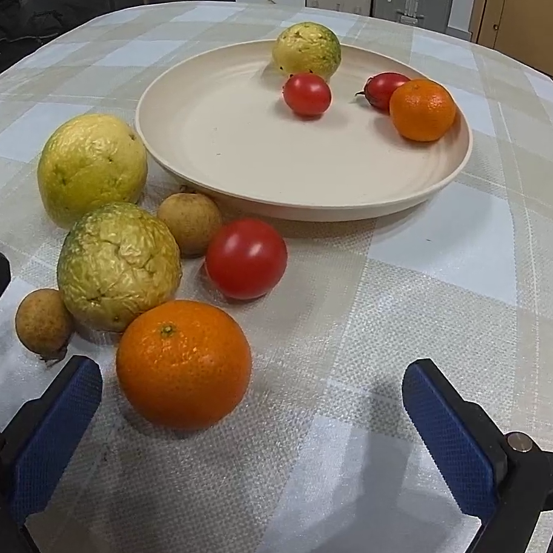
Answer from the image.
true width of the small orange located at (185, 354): 4 cm
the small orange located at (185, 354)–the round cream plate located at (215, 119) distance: 17 cm
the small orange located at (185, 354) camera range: 10 cm
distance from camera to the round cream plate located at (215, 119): 23 cm
